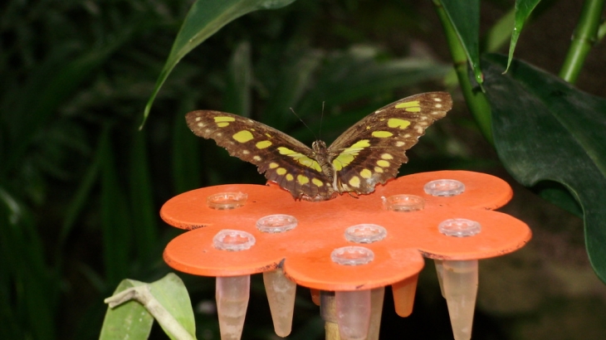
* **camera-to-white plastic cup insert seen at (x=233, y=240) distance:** 10.5 inches
